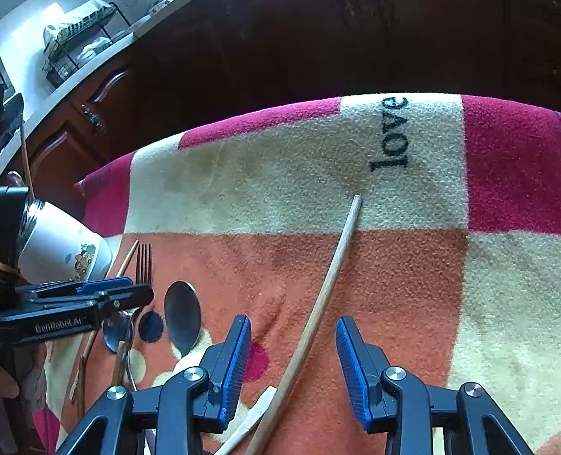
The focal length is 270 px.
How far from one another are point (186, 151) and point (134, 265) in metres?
0.13

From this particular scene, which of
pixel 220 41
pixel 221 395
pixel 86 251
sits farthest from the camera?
pixel 220 41

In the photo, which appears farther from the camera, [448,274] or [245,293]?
[245,293]

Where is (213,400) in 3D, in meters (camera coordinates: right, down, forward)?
(-0.021, 0.052, 0.067)

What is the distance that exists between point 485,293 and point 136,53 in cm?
123.7

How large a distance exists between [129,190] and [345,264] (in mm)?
275

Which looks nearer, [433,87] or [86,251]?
[86,251]

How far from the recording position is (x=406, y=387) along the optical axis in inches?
2.55

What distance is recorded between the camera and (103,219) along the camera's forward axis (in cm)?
32.6

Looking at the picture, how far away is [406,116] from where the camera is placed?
148mm

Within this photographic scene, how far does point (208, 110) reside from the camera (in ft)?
3.44

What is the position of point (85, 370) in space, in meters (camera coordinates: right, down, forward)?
(-0.215, 0.146, 0.199)

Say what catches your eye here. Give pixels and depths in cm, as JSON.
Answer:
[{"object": "blanket", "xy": [286, 174], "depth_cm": 18.9}, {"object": "dark spoon", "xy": [182, 312], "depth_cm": 18.2}, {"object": "long wooden chopstick", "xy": [321, 295], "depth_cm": 15.2}]

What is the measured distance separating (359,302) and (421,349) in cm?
4.6

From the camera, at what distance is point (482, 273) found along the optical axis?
0.376ft

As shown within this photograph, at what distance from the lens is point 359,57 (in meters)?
0.67

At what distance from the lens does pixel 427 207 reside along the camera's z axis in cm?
14.0

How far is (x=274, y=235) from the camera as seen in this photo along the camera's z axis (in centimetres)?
18.6
